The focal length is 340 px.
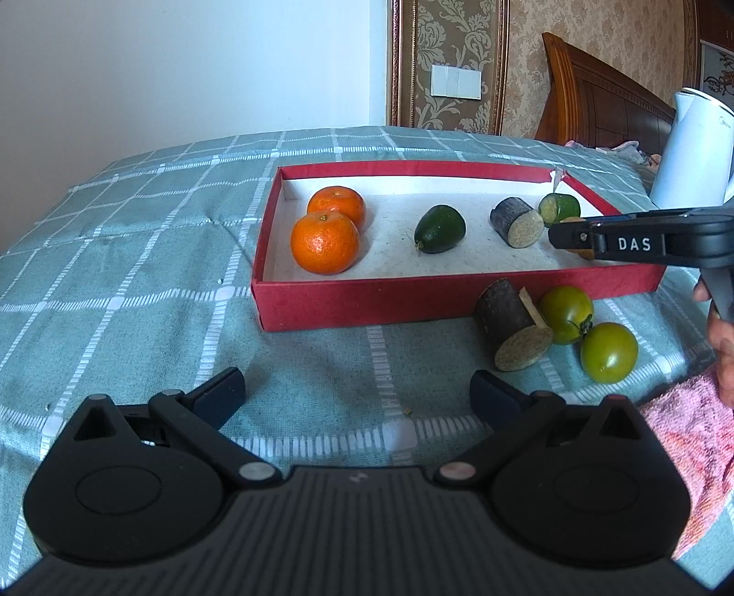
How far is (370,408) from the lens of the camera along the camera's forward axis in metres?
0.145

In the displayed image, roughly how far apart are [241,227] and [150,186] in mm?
222

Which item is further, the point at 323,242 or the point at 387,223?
the point at 387,223

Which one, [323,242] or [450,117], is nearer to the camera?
[323,242]

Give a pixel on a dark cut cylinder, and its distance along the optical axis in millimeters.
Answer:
[516, 223], 237 millimeters

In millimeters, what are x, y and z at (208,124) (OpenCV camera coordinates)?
(-367, -408, 707)

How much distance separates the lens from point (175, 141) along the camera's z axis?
69.6 cm

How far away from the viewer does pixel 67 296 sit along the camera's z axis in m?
0.201

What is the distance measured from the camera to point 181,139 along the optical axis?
27.55 inches

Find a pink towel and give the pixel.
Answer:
(688, 449)

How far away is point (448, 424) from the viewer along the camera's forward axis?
0.444ft

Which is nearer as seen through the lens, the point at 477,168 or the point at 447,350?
the point at 447,350

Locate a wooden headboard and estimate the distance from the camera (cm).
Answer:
(597, 96), 92.0 cm

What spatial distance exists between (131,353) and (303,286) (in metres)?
0.111

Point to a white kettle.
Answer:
[688,151]

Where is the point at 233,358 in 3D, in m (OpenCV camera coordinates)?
(-0.064, 0.034, 0.166)

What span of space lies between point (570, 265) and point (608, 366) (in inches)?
4.96

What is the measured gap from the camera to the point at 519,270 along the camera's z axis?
23.1 centimetres

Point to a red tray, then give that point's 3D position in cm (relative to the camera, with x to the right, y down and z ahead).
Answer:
(367, 300), at (0.5, 0.5, 17.2)

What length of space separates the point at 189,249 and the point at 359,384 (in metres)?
0.181

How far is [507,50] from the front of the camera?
0.766 m

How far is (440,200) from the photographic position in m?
0.315
